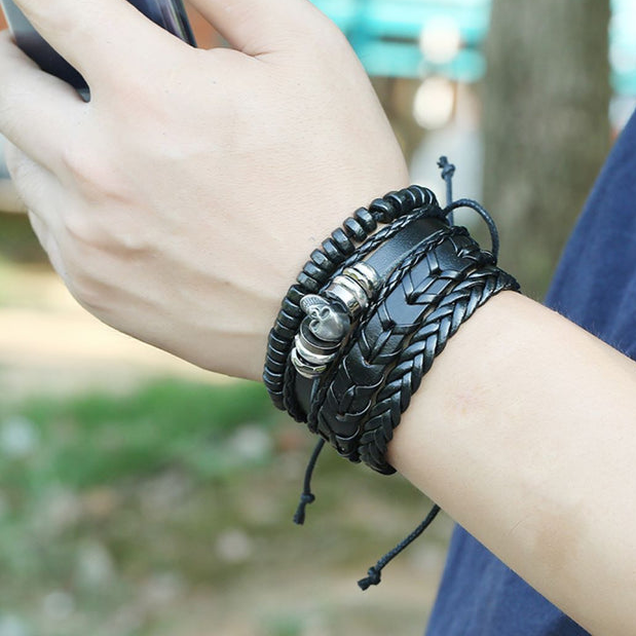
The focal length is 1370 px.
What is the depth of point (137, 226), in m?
0.37
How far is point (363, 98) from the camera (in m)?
0.38
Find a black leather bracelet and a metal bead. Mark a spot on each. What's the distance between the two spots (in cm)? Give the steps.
Black leather bracelet: at (324, 274), depth ≈ 35.7 cm
Metal bead: at (312, 353), depth ≈ 35.7 cm
Offset in the image plane ≈ 2.1 cm
Depth offset = 35.7 − 35.7 = 0.0 cm
Distance = √(offset in the image plane² + depth offset²) = √(2.1² + 0.0²) = 2.1 cm
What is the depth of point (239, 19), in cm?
37.5
